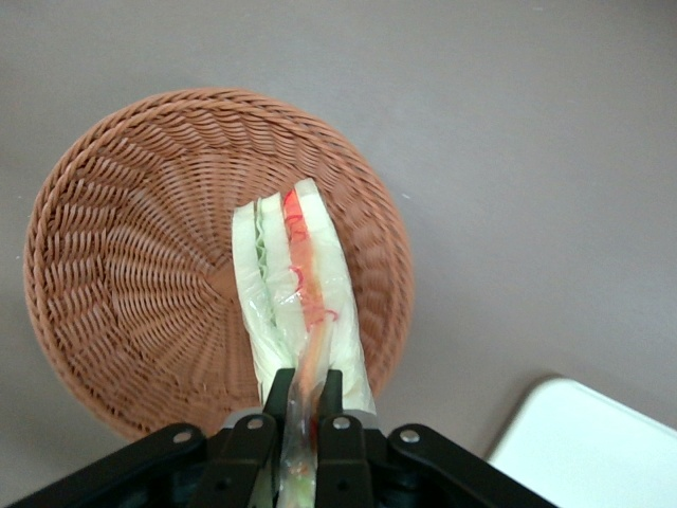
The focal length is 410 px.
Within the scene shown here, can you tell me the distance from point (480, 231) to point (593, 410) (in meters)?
0.207

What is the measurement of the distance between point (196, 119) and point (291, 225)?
0.510 ft

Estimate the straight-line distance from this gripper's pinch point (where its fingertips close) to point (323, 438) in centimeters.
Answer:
5.5

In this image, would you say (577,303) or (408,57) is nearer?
(408,57)

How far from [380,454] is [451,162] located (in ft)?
0.942

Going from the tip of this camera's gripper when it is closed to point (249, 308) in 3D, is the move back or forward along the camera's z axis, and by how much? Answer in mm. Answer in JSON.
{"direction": "forward", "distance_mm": 21}

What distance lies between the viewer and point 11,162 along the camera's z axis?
344mm

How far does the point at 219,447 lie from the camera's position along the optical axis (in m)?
0.112

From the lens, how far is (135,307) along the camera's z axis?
1.158 feet

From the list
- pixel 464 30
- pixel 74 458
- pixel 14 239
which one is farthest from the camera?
pixel 74 458

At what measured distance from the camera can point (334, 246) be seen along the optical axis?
7.42 inches

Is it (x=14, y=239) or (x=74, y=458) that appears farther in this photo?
(x=74, y=458)

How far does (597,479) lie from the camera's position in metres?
0.400

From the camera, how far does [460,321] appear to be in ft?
1.224

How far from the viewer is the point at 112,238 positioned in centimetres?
34.4

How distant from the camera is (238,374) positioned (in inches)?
14.28

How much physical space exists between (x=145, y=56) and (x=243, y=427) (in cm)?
33.1

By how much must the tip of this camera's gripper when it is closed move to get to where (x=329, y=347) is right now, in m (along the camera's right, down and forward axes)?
(0.007, -0.017, 0.001)

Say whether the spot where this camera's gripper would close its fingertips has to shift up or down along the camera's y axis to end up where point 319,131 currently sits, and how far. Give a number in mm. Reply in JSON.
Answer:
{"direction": "up", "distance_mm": 142}

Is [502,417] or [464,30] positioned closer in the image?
[464,30]

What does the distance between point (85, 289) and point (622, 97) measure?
477 mm

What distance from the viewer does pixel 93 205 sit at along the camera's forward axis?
322 mm

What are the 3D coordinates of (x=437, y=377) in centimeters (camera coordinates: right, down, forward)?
(8.9, 11.0, 38.2)

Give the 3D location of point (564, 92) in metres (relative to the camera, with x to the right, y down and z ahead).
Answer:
(0.186, -0.140, 0.341)

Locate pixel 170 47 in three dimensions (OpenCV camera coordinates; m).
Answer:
(-0.138, -0.172, 0.331)

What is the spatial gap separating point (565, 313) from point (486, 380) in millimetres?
95

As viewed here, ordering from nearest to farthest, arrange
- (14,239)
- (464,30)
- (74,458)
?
(464,30) < (14,239) < (74,458)
